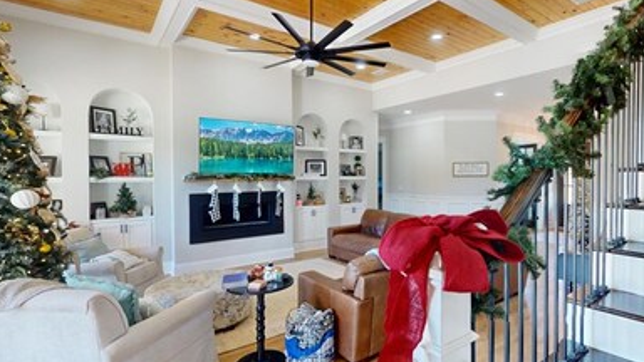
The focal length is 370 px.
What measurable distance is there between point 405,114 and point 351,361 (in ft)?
21.0

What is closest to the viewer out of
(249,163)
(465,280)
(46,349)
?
(465,280)

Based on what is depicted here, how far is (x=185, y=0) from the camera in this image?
13.2 feet

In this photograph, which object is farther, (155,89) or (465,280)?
(155,89)

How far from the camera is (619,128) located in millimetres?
1513

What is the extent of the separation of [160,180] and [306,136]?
8.55 feet

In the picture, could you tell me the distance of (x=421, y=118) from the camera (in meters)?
8.19

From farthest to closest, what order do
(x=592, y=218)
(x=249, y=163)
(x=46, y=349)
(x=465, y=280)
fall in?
(x=249, y=163) > (x=46, y=349) > (x=592, y=218) > (x=465, y=280)

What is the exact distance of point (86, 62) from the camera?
517 cm

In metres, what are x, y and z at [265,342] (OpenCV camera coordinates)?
(-0.40, 1.33, 3.16)

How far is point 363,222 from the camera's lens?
18.8ft

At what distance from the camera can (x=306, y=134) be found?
23.5 ft

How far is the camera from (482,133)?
750cm

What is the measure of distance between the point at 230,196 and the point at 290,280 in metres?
3.31

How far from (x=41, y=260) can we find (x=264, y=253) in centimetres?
332

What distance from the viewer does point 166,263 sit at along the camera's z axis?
5634mm

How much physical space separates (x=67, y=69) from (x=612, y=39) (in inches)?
221

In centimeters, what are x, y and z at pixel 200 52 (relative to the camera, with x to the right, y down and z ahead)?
(-161, -183, 571)

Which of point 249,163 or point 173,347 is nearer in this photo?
point 173,347

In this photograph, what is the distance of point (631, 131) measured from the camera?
166cm

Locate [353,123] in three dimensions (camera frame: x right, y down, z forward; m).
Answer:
(0.76, -1.20, 7.62)

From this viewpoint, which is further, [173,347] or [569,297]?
[173,347]

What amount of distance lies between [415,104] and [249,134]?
3040mm
